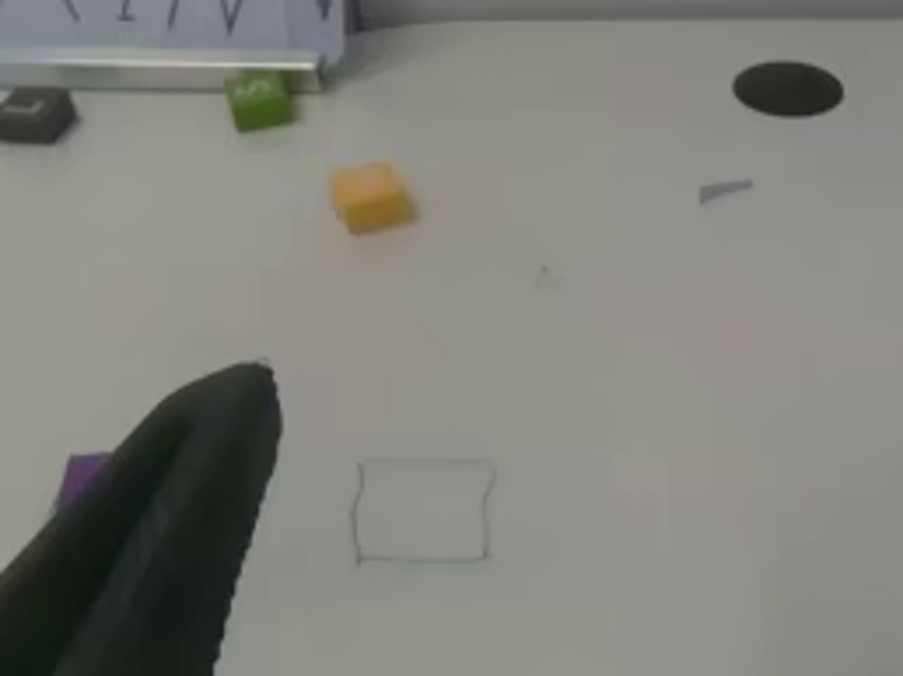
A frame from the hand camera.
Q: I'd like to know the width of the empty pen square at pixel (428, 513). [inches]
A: 1.9 in
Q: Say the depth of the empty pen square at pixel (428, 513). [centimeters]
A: Roughly 40.9 cm.
